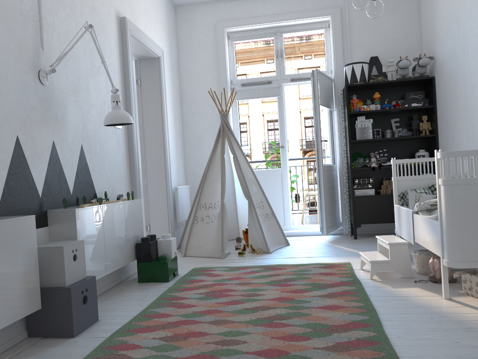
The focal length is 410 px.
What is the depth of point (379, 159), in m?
4.665
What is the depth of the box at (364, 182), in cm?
464.8
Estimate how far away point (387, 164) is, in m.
4.508
